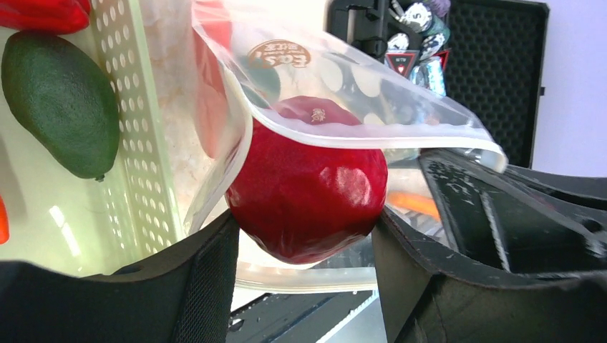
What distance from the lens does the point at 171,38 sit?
0.281 m

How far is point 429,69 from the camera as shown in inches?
20.04

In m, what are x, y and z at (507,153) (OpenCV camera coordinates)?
(0.399, -0.037, 0.615)

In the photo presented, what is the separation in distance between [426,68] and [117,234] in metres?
0.486

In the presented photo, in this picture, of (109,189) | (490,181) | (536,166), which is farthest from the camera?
(536,166)

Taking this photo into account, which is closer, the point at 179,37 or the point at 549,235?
the point at 549,235

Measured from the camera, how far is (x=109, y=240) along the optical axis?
25.9cm

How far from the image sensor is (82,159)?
210 mm

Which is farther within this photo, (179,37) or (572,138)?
(572,138)

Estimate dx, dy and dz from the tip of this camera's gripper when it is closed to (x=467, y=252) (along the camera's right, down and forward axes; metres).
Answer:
(0.093, 0.028, 0.031)

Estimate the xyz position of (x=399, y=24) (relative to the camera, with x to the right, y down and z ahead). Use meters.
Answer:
(0.135, -0.219, 0.458)

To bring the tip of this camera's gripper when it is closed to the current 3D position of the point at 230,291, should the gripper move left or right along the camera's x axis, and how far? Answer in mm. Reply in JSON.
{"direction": "left", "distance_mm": 31}

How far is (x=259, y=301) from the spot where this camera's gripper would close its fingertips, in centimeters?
28.4

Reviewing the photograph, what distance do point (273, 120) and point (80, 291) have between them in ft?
0.253

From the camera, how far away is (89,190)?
0.803 feet

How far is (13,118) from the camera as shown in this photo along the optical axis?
210 millimetres

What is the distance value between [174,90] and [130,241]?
0.469ft

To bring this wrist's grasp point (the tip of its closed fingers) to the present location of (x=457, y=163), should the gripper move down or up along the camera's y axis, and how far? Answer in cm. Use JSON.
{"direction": "up", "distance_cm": 2.3}

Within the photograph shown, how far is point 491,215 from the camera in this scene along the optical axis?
161mm

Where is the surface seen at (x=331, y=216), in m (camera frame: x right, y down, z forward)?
(0.008, 0.016, 0.111)

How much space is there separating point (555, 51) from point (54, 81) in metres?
0.778

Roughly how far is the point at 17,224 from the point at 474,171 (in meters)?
0.299

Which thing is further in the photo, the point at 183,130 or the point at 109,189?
the point at 183,130

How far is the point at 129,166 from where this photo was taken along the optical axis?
25.2 cm

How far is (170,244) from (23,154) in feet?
0.388

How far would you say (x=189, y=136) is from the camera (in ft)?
0.995

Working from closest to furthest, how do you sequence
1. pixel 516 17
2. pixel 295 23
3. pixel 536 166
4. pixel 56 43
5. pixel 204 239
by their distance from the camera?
1. pixel 204 239
2. pixel 56 43
3. pixel 295 23
4. pixel 516 17
5. pixel 536 166
